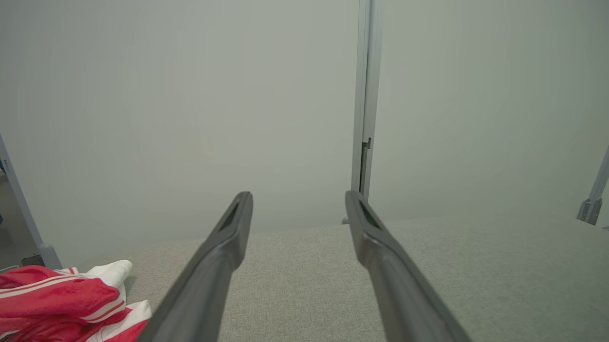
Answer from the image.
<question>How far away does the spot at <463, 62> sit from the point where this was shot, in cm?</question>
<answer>Approximately 69.3 cm</answer>
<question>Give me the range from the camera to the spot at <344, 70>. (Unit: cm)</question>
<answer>Approximately 65.3 cm</answer>
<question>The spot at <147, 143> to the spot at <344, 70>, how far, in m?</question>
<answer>Approximately 0.582 m</answer>
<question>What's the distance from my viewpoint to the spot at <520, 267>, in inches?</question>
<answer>Approximately 13.3 in</answer>
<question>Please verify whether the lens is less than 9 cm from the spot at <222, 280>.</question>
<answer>Yes</answer>
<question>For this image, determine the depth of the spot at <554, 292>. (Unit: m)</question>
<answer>Approximately 0.287 m</answer>
